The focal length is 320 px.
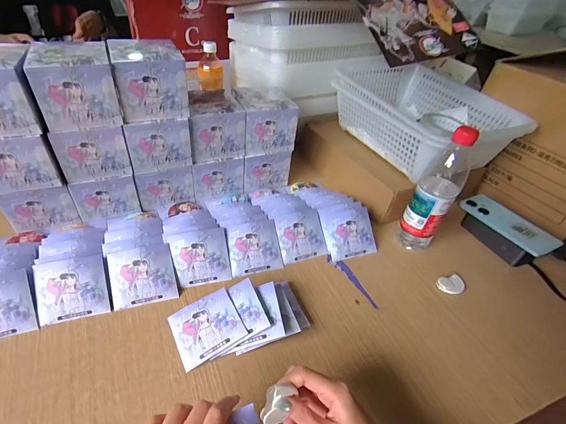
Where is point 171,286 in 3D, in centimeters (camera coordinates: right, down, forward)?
(-17.2, 11.6, 46.6)

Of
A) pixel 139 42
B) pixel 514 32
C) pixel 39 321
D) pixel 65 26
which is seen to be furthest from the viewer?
pixel 514 32

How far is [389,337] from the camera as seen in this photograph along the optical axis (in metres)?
0.463

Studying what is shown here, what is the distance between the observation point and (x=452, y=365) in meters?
0.440

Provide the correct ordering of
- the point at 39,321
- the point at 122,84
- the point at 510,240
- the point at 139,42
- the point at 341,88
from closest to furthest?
the point at 39,321 < the point at 122,84 < the point at 139,42 < the point at 510,240 < the point at 341,88

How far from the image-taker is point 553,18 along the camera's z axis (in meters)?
1.943

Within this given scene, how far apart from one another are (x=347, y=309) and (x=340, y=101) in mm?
480

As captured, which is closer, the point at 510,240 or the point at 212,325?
the point at 212,325

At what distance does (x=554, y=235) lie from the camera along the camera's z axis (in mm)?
627

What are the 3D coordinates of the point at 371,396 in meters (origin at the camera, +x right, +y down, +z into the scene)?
(0.112, 0.238, 0.398)

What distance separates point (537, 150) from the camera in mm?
663

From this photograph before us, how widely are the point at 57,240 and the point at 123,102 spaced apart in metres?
0.240

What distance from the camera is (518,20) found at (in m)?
2.021

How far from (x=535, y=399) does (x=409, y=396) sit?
0.536 ft

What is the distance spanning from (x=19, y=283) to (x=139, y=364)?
19.9cm

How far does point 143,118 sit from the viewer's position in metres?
0.508

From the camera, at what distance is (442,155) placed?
539mm

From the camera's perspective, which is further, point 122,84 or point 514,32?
point 514,32

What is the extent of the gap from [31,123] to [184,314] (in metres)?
0.346

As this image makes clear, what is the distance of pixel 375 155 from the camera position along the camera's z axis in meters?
0.700

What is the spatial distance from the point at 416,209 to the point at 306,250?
200 mm

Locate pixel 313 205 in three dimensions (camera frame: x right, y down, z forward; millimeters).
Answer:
(55, -8, 614)

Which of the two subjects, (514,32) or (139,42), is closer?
(139,42)
